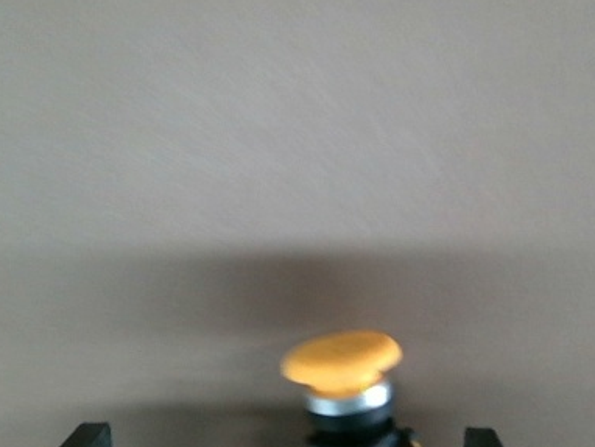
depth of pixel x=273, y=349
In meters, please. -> 0.220
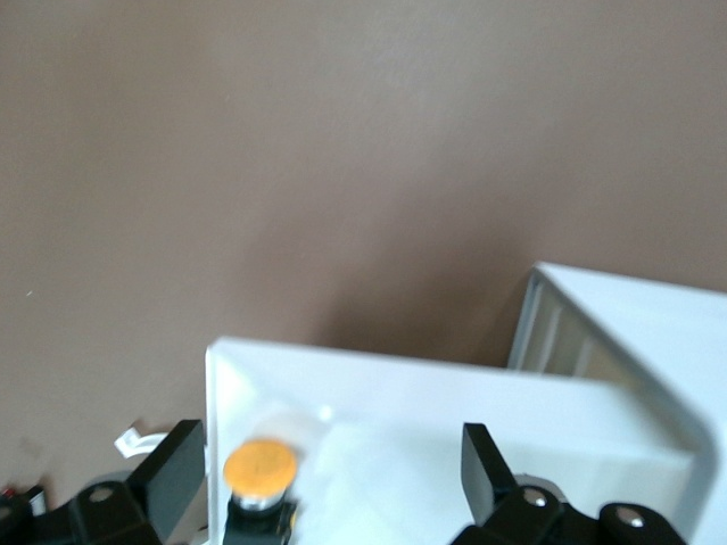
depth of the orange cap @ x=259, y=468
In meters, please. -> 0.262
